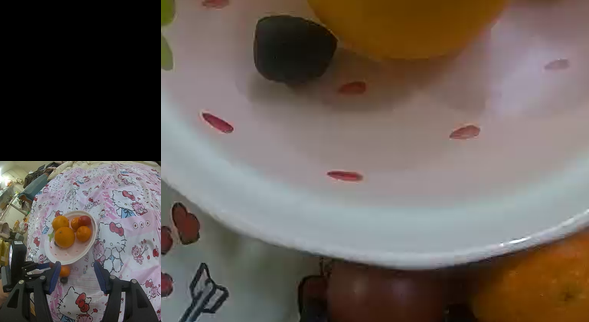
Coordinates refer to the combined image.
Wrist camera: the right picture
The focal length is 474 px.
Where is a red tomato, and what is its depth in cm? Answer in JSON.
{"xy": [386, 318], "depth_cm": 10.6}
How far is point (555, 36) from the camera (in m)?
0.14
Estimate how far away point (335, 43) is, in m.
0.13
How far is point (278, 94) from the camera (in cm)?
13.3
